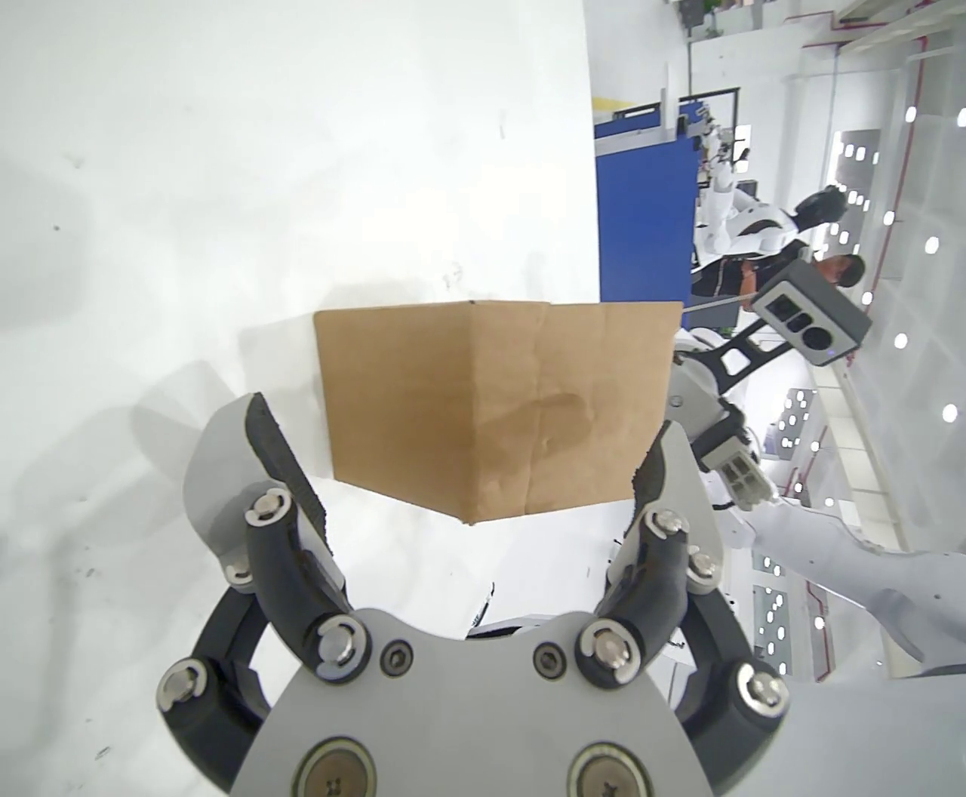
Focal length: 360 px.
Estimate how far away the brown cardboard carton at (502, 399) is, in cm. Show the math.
True size ≈ 8.1 cm
Opposite edges: (497, 302), (508, 516)
Apparent size = √((508 - 497)² + (516 - 302)²) = 214 px
Distance from the camera = focal length × true size / apparent size = 360 × 8.1 / 214 = 13.6 cm
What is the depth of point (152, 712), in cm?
11.3
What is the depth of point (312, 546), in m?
0.078
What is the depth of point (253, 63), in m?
0.121
